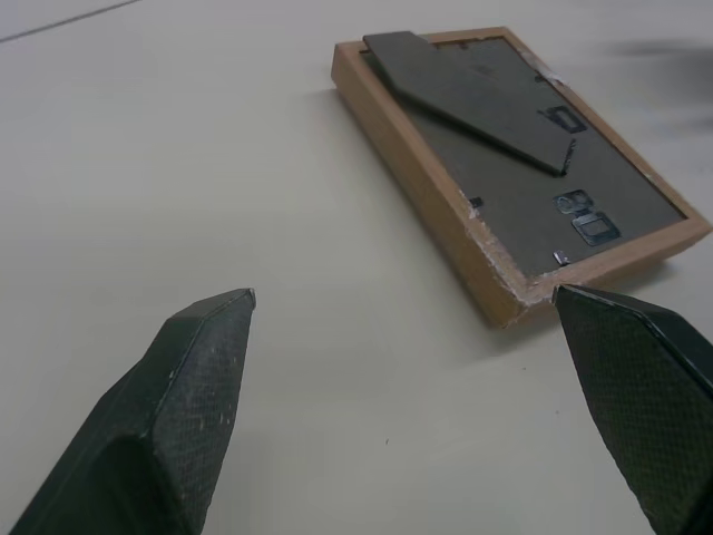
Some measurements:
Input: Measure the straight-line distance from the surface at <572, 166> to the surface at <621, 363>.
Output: 176 mm
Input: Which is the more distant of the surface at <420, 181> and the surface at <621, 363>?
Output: The surface at <420, 181>
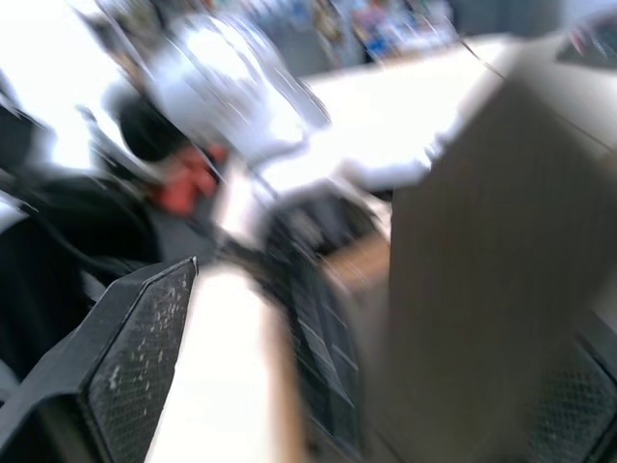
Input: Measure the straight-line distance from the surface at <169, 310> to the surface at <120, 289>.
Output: 13 mm
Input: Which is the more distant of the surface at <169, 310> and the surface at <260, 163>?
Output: The surface at <260, 163>
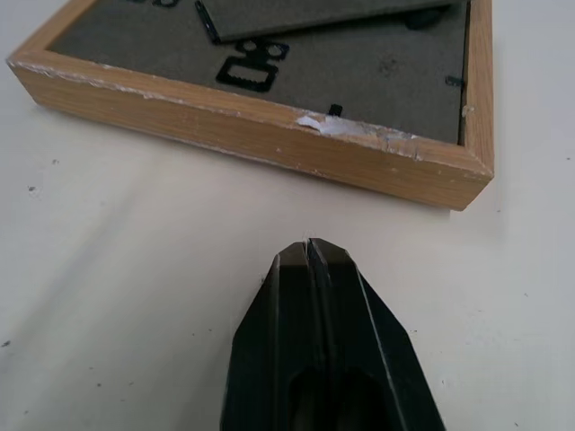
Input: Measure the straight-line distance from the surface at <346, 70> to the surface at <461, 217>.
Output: 66 mm
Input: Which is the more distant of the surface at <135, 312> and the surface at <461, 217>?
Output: The surface at <461, 217>
